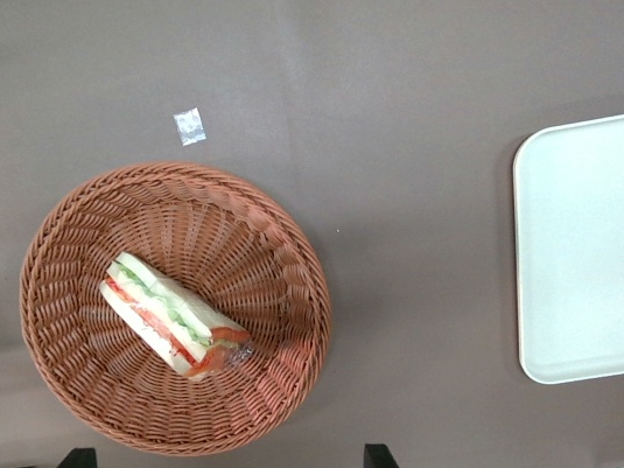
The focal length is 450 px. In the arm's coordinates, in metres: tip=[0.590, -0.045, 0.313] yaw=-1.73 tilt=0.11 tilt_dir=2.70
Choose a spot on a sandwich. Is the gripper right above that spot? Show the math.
Sandwich: pixel (170, 318)
Spot straight below the gripper: (256, 256)
Offset right in the picture ≈ -0.070 m
Offset up in the picture ≈ -0.033 m
Picture right, in the arm's axes = (cos(yaw), sin(yaw)) = (cos(-1.73), sin(-1.73)) = (-0.159, -0.987)
Picture up, in the arm's axes = (-sin(yaw), cos(yaw)) = (0.987, -0.159)
Move = offset right × picture right + offset up × picture up = -0.070 × (-0.159, -0.987) + (-0.033) × (0.987, -0.159) = (-0.021, 0.074) m
Goal = tip + move = (0.590, -0.045) + (-0.021, 0.074) = (0.569, 0.029) m
Length of the move = √((-0.021)² + 0.074²) = 0.077 m
Lined up (within 0.02 m)? 0.077 ≥ 0.02, so no
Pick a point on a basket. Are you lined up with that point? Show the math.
Basket: pixel (71, 385)
Spot straight below the gripper: (256, 256)
Offset right in the picture ≈ -0.191 m
Offset up in the picture ≈ -0.127 m
Picture right, in the arm's axes = (cos(yaw), sin(yaw)) = (cos(-1.73), sin(-1.73)) = (-0.159, -0.987)
Picture up, in the arm's axes = (-sin(yaw), cos(yaw)) = (0.987, -0.159)
Move = offset right × picture right + offset up × picture up = -0.191 × (-0.159, -0.987) + (-0.127) × (0.987, -0.159) = (-0.095, 0.209) m
Goal = tip + move = (0.590, -0.045) + (-0.095, 0.209) = (0.495, 0.164) m
Length of the move = √((-0.095)² + 0.209²) = 0.230 m
Lined up (within 0.02 m)? 0.230 ≥ 0.02, so no
